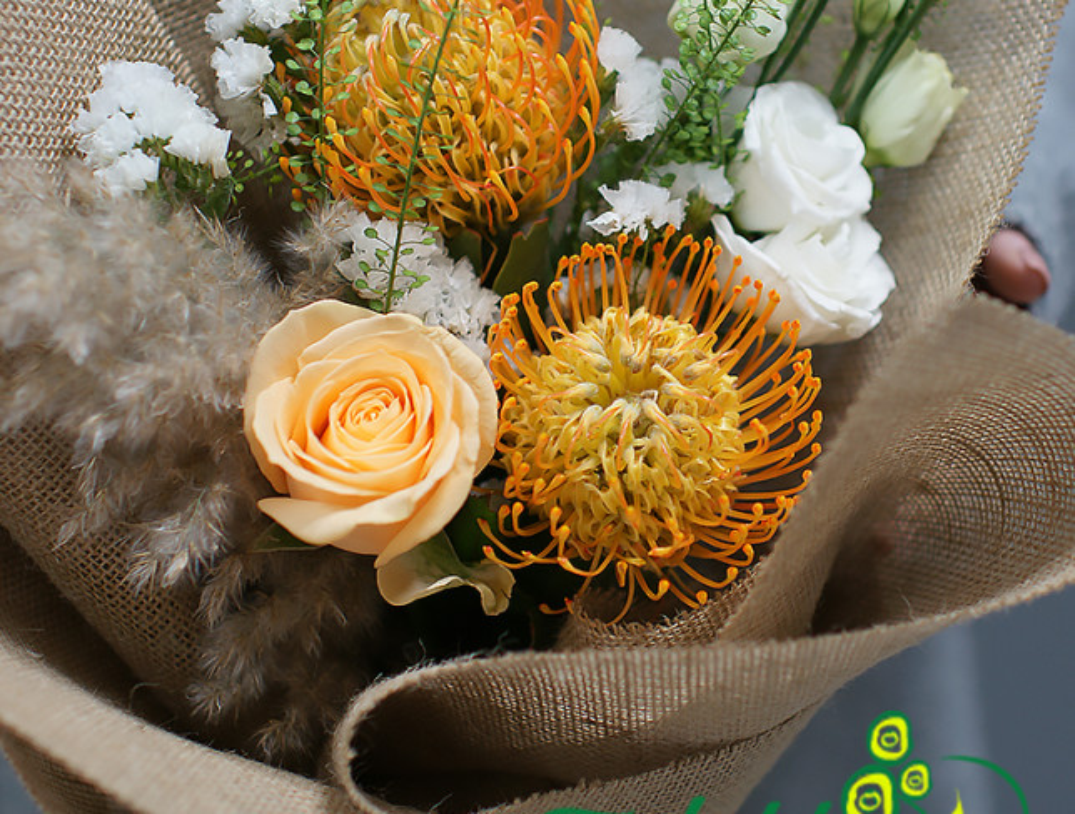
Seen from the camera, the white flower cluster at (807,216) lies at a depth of 371 millimetres.
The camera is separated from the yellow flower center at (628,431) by 317 millimetres.
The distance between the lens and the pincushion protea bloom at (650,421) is 320 millimetres.
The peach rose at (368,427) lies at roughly 322 millimetres from the camera.
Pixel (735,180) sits 381 millimetres from the camera.
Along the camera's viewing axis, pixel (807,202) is 369 millimetres out.
